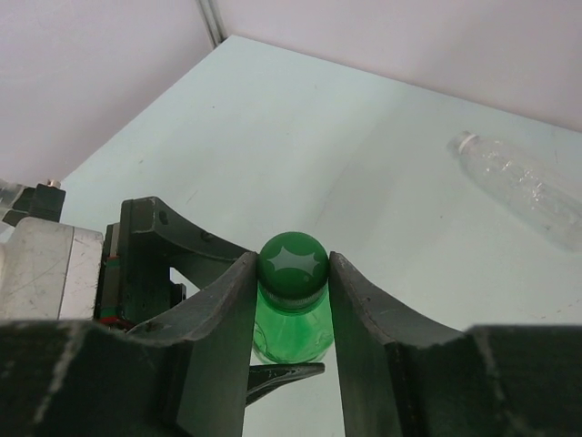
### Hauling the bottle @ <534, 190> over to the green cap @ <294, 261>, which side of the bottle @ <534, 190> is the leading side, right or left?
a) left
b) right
a) left

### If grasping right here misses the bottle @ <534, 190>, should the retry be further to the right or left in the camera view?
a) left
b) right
b) right

